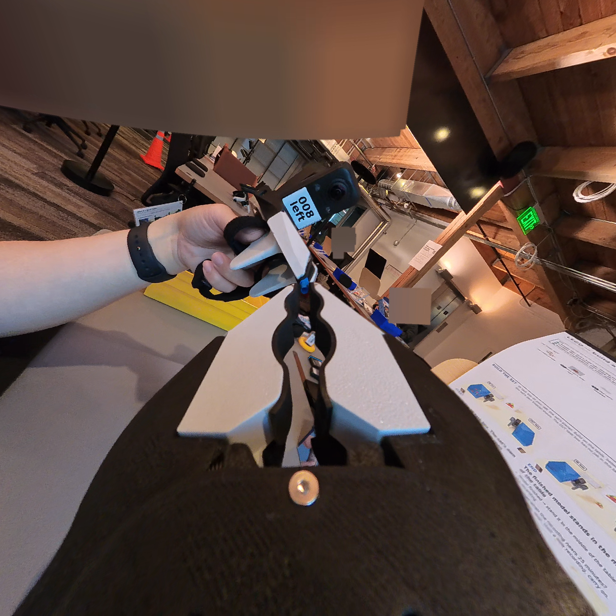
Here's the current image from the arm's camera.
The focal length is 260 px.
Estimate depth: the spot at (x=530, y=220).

Roughly 140.1 in.

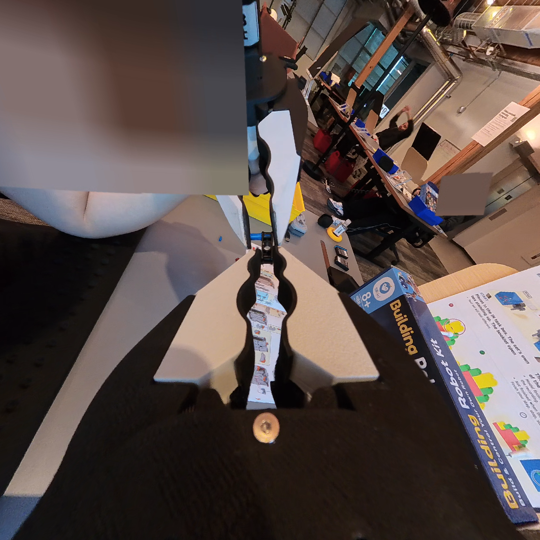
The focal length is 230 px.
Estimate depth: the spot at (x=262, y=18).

Roughly 80.4 in.

